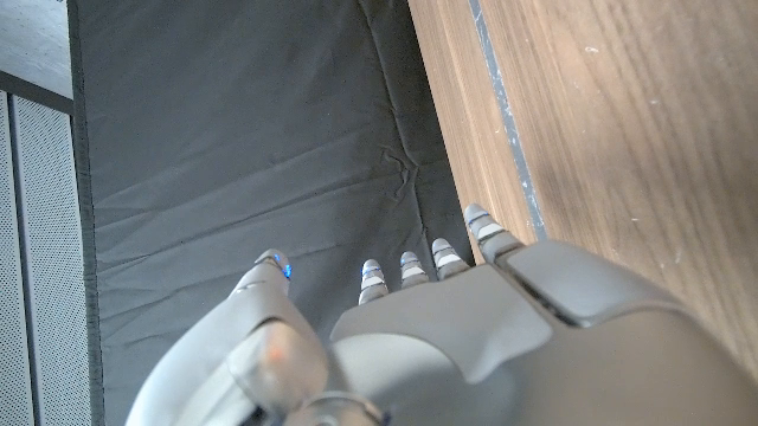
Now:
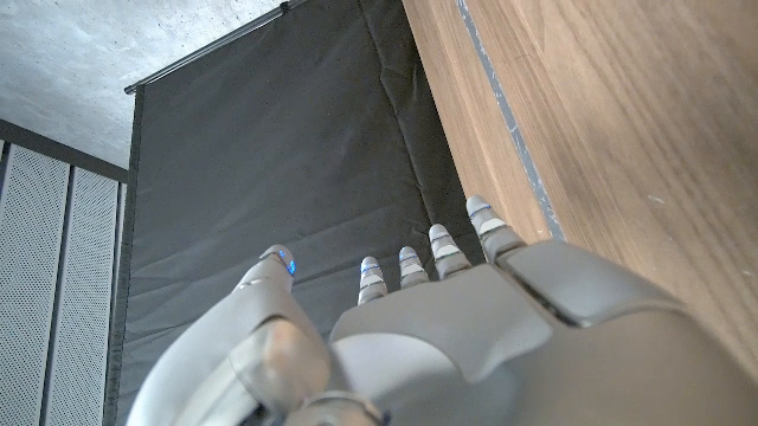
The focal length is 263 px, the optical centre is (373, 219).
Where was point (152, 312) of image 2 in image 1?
[122, 243]
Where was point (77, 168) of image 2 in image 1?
[16, 97]
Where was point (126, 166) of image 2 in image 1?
[70, 94]
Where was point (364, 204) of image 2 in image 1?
[335, 128]
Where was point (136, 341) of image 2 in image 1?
[110, 270]
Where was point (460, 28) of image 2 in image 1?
out of view
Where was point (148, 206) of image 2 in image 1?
[102, 134]
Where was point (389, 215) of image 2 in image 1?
[361, 141]
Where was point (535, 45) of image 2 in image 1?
out of view
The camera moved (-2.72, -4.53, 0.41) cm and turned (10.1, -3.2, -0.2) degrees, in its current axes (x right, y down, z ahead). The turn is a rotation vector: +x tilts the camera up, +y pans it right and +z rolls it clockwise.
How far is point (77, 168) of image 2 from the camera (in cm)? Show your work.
In image 1: (16, 97)
Lens distortion: small, but non-square pixels can throw off triangulation
Depth by eye ≈ 119.9 cm
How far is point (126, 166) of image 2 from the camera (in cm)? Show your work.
In image 1: (70, 94)
Lens distortion: small, but non-square pixels can throw off triangulation
Depth by eye ≈ 137.3 cm
